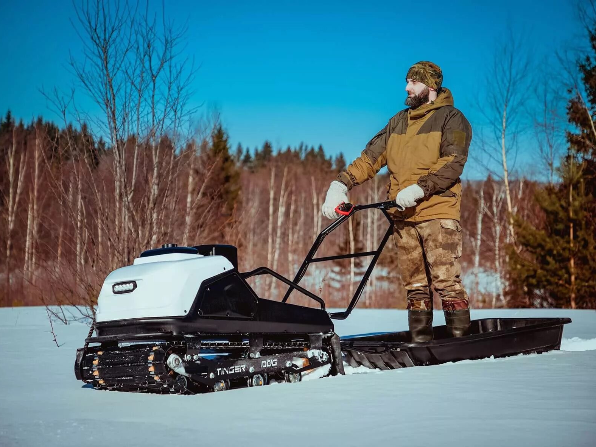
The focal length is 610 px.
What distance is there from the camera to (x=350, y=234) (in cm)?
3128

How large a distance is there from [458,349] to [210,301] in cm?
167

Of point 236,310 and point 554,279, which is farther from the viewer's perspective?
point 554,279

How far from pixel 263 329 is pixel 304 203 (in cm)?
3951

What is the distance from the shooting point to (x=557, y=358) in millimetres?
3821

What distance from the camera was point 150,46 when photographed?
617cm

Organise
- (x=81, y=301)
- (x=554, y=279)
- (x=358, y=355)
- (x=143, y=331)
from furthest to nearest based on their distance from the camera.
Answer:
(x=554, y=279) → (x=81, y=301) → (x=358, y=355) → (x=143, y=331)

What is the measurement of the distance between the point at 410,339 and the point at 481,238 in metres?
18.4

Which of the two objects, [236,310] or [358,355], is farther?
[358,355]

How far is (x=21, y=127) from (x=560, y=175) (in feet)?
100

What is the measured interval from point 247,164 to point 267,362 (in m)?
71.4

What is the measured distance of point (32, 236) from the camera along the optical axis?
19.8ft

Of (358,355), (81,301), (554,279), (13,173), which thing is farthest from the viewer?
(13,173)

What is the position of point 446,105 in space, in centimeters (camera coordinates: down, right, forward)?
(-81, 103, 419)

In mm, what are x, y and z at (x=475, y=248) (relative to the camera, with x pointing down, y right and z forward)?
(1307, 9131, 31327)

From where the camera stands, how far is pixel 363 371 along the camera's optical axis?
380cm

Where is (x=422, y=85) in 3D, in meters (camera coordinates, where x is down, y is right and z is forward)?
(-0.97, 0.88, 4.27)

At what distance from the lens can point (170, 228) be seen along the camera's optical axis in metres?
6.18

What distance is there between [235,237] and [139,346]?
7755mm

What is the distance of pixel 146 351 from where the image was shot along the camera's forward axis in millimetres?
2870

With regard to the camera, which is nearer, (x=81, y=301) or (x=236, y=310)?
(x=236, y=310)

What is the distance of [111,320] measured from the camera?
303 centimetres

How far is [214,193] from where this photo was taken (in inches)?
303
